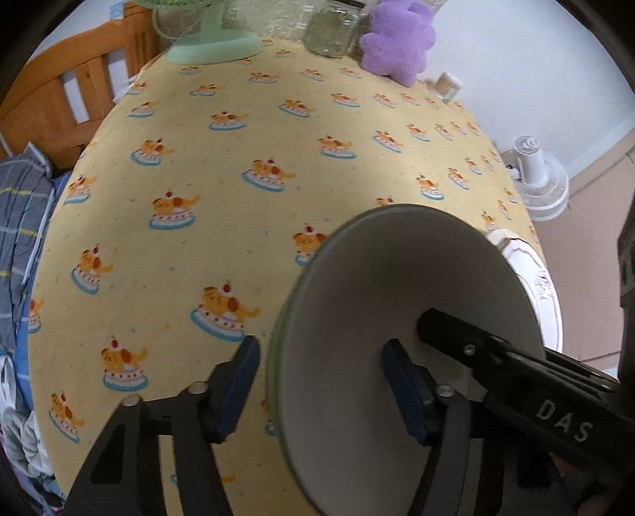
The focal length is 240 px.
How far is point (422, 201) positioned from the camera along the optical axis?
233 mm

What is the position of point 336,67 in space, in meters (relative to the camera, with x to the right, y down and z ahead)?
(0.028, -0.359, 0.302)

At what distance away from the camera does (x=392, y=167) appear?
0.24 metres

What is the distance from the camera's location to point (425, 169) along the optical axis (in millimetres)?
257

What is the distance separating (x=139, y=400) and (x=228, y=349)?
7.7 centimetres

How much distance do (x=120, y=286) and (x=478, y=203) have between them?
0.40 metres

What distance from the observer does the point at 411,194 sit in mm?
230

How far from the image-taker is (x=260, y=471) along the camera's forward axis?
11.6cm

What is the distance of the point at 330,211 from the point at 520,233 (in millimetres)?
344

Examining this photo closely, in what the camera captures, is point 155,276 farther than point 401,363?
Yes

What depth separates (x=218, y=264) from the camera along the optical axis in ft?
0.50

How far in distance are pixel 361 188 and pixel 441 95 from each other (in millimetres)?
439

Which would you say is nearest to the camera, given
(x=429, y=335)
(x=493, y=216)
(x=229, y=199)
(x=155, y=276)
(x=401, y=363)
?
(x=401, y=363)

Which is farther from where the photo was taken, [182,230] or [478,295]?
[182,230]

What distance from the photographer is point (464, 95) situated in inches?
17.36

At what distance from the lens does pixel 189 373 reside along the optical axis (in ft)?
0.41

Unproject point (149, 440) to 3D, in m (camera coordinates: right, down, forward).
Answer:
(-0.057, 0.054, 0.052)

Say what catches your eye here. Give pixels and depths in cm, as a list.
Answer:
- bowl [377, 278]: 10.4 cm
